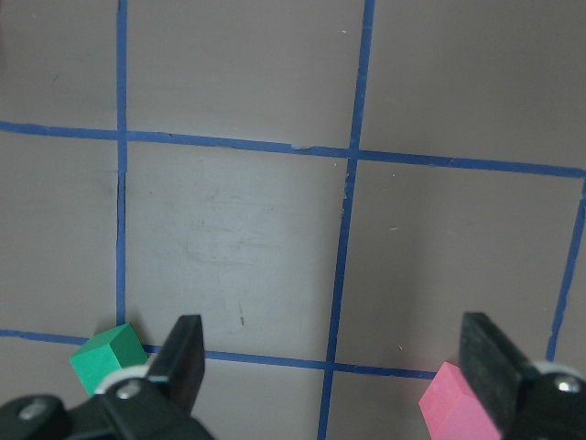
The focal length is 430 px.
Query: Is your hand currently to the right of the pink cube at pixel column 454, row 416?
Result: No
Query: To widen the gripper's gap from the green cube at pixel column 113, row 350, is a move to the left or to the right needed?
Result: right
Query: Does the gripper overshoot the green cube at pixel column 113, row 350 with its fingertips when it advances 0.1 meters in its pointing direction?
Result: No
